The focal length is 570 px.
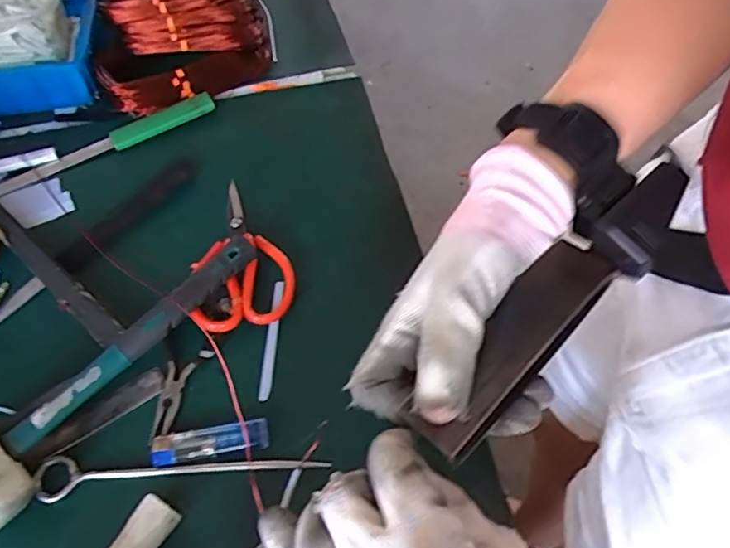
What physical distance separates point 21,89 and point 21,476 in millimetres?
399

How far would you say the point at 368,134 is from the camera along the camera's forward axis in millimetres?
607

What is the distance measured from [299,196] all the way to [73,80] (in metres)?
0.273

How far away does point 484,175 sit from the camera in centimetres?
30.1

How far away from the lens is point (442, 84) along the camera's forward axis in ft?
5.998

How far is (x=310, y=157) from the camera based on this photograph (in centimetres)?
59.6

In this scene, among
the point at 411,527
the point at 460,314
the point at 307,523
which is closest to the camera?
the point at 411,527

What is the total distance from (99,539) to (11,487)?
0.070 m

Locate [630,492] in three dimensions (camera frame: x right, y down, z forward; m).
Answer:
(0.197, 0.161, 0.452)

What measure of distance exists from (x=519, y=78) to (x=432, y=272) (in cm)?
182.1

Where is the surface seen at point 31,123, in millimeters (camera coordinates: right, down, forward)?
(-363, -163, 591)

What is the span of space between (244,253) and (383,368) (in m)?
0.244

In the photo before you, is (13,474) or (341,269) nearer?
(13,474)

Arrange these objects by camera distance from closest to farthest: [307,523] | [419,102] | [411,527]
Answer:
[411,527] → [307,523] → [419,102]

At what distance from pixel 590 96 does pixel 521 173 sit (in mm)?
57

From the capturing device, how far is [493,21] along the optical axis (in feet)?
6.537

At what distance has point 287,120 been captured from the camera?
613 millimetres

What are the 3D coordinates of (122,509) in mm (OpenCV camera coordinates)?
(-174, 167, 410)

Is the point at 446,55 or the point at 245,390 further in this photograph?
the point at 446,55

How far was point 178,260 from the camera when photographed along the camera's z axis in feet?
1.844

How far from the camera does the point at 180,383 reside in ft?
1.515

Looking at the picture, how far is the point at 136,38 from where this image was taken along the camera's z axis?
2.013 feet

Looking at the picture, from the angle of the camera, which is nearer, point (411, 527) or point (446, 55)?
point (411, 527)
